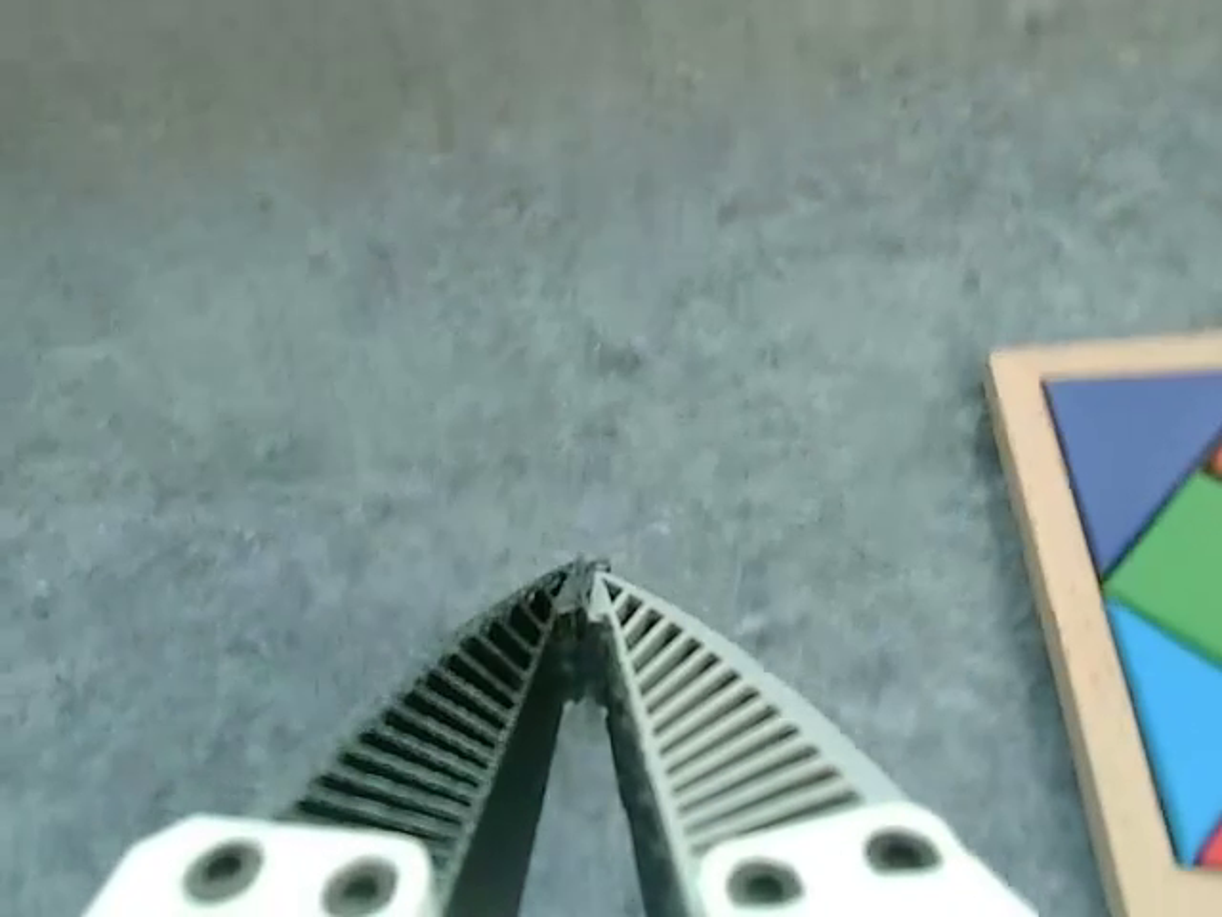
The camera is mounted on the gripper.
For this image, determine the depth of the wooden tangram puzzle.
about 189 millimeters
